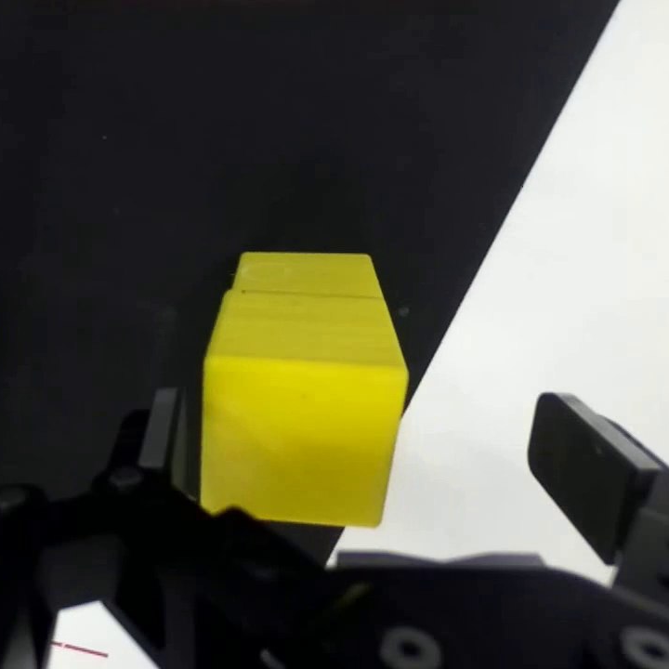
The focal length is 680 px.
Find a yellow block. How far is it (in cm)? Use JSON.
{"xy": [304, 365], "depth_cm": 16.7}
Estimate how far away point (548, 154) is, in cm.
24.6
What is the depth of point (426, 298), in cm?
27.3
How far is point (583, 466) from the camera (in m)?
0.145
